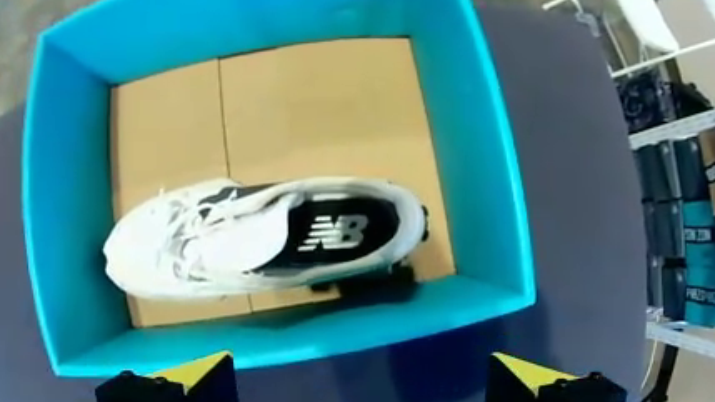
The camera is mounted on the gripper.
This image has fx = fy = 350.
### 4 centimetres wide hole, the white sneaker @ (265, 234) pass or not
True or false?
false

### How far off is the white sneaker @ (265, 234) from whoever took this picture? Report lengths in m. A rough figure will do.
Around 0.22 metres.

